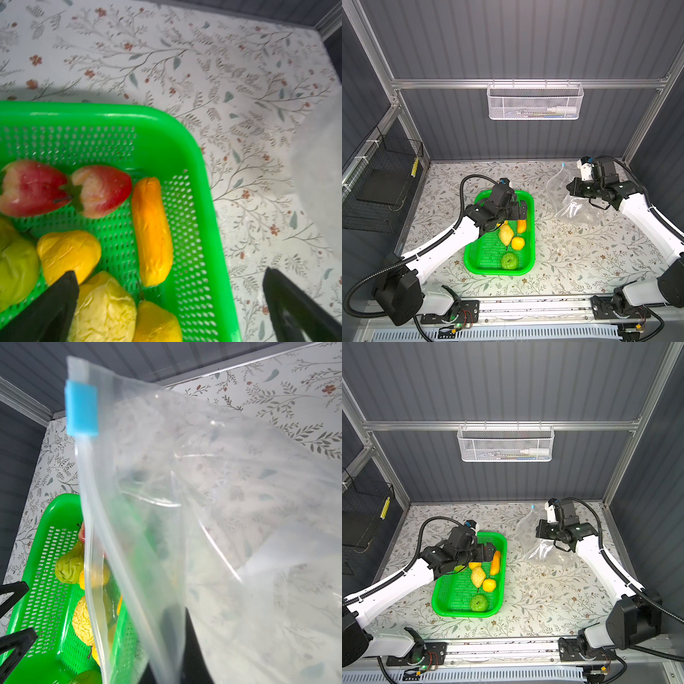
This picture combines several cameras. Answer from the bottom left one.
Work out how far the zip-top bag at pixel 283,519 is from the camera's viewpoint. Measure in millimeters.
Somewhere near 274 mm.
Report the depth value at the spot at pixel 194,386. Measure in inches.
That's 15.9 in.
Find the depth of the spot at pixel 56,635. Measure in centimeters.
Roughly 41.8 cm from the viewpoint.
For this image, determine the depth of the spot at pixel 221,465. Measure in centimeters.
Close to 32.9 cm.
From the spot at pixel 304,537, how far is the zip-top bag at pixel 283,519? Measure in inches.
It comes to 1.4 in.
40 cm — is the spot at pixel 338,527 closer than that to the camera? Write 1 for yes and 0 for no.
1
